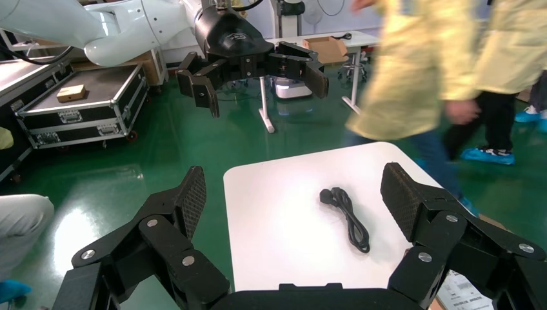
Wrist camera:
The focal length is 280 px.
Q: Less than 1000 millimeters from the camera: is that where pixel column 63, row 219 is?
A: No
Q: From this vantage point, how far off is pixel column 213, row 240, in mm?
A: Approximately 1653 millimeters
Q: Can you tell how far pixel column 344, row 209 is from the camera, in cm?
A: Approximately 68.6 centimeters
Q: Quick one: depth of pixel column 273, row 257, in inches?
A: Approximately 24.3 inches
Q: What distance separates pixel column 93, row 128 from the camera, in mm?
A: Approximately 2343 millimeters
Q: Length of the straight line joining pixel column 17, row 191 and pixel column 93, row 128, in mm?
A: Approximately 692 millimeters
